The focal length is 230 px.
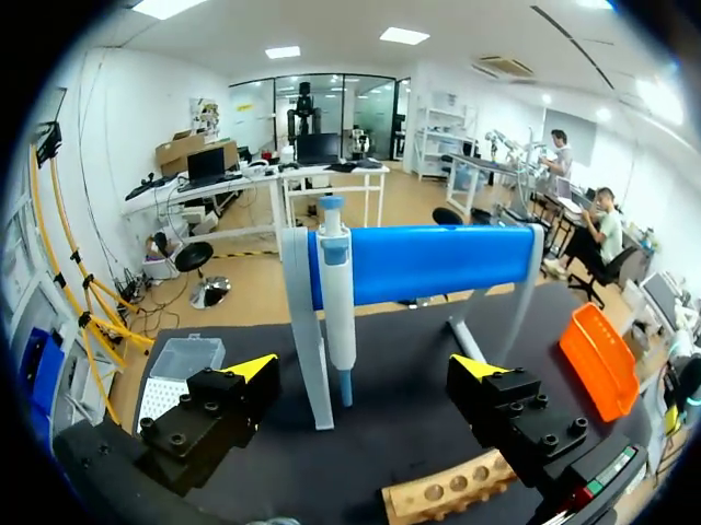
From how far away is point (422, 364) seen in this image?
0.382 meters

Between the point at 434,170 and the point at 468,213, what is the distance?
1.789 m

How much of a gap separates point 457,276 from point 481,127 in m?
5.205

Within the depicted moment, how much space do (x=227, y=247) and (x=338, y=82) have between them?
15.144ft

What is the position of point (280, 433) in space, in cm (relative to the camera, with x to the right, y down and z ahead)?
(-12.0, 23.7, 27.0)

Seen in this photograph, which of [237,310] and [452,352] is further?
[237,310]

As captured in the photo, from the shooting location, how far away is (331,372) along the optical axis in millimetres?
365

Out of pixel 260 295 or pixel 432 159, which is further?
pixel 432 159

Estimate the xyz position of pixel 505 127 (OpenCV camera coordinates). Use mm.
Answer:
(3203, -3287, 3698)

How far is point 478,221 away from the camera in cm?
231.5

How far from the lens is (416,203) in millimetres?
3049

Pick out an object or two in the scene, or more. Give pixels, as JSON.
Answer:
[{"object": "glass partition", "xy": [330, 104]}]

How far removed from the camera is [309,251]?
18.2cm

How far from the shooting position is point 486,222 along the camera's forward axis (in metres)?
2.280

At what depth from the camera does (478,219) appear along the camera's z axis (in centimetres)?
231.2

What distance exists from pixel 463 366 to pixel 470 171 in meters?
4.370

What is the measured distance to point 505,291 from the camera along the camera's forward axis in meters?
1.705

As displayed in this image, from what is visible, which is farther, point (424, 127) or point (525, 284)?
point (424, 127)
